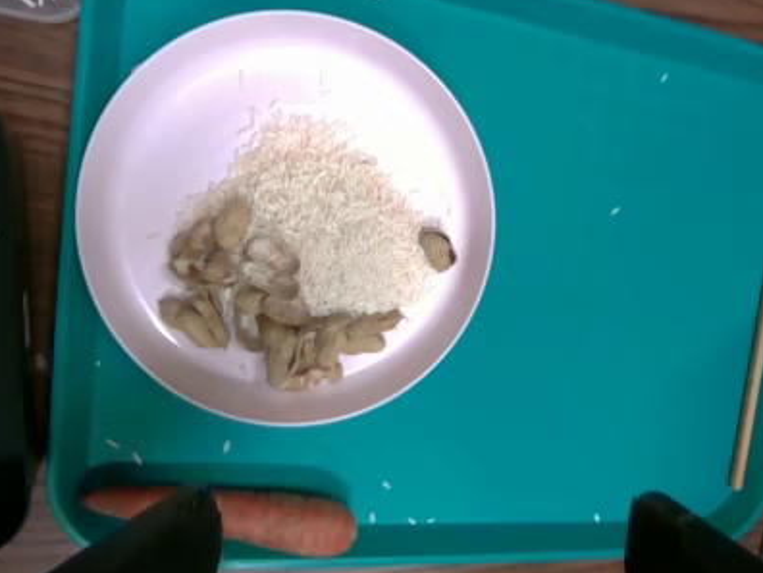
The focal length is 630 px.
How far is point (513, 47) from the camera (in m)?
0.318
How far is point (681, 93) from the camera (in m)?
0.350
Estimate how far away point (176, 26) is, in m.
0.273
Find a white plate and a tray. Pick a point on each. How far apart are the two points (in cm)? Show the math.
White plate: at (293, 62), depth ≈ 28.3 cm
Tray: at (571, 415), depth ≈ 36.1 cm
Offset in the image plane ≈ 22.6 cm
Depth offset = 36.1 - 28.3 = 7.8 cm
Distance = sqrt(offset in the image plane^2 + depth offset^2) = sqrt(22.6^2 + 7.8^2) = 23.9 cm
